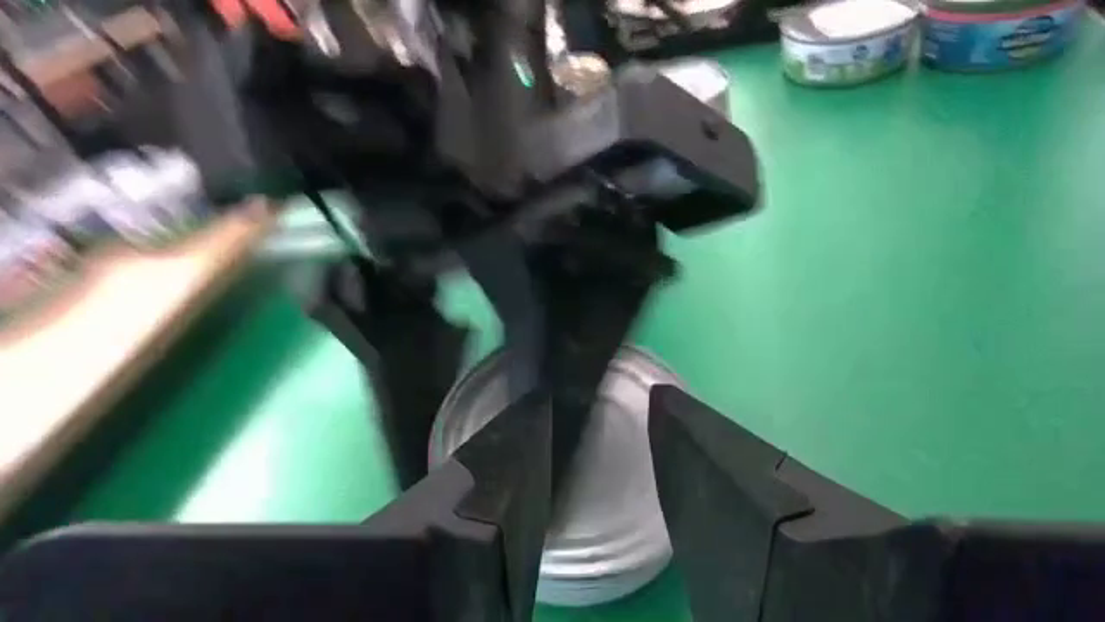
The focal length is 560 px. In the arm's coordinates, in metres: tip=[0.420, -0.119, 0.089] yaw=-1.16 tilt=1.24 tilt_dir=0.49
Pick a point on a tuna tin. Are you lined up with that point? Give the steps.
Tuna tin: pixel (846, 35)
Going straight down, the gripper lands at: (668, 615)
Gap right in the image ≈ 0.175 m
Gap up in the image ≈ 0.326 m
Image right, in the arm's axes = (cos(yaw), sin(yaw)) = (cos(-1.16), sin(-1.16)) = (0.399, -0.917)
Image up, in the arm's axes = (-sin(yaw), cos(yaw)) = (0.917, 0.399)
Move = gap right × image right + gap up × image up = 0.175 × (0.399, -0.917) + 0.326 × (0.917, 0.399) = (0.369, -0.030) m
Goal = tip + move = (0.420, -0.119) + (0.369, -0.030) = (0.789, -0.149) m
Length of the move = √(0.369² + (-0.030)²) = 0.370 m
Lined up (within 0.02 m)? 0.370 ≥ 0.02, so no
